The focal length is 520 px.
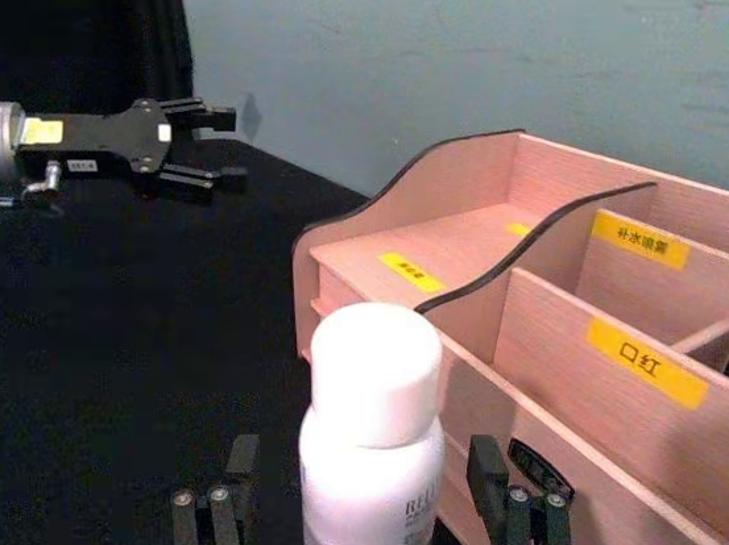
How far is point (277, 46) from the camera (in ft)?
2.363

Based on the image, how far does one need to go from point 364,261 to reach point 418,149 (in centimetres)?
29.2

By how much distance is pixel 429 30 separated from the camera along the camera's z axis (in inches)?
20.13

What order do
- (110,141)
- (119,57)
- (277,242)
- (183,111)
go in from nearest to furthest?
(110,141) < (183,111) < (277,242) < (119,57)

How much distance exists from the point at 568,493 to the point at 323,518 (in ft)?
0.299

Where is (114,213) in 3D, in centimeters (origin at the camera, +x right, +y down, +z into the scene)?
(-28.8, -6.7, 58.3)

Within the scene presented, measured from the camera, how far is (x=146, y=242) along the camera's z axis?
1.701 feet

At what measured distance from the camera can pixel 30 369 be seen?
339 mm

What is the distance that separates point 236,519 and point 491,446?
7.5cm

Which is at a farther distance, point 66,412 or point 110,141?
point 110,141

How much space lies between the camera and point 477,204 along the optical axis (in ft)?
1.289

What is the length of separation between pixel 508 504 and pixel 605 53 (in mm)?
369

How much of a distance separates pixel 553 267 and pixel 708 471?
0.119 metres

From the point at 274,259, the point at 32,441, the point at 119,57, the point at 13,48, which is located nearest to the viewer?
the point at 32,441

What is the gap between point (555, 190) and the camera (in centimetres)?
36.7

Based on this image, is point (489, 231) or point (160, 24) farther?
point (160, 24)

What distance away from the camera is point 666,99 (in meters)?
0.370

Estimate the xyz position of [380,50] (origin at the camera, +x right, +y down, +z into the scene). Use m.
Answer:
(0.017, -0.242, 0.572)

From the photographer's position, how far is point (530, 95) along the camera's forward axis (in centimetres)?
45.0

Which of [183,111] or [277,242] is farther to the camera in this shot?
[277,242]

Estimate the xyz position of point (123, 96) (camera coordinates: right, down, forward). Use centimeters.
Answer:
(-42.9, -31.3, 90.8)

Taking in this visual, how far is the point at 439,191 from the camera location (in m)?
0.367

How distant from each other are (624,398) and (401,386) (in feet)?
0.458
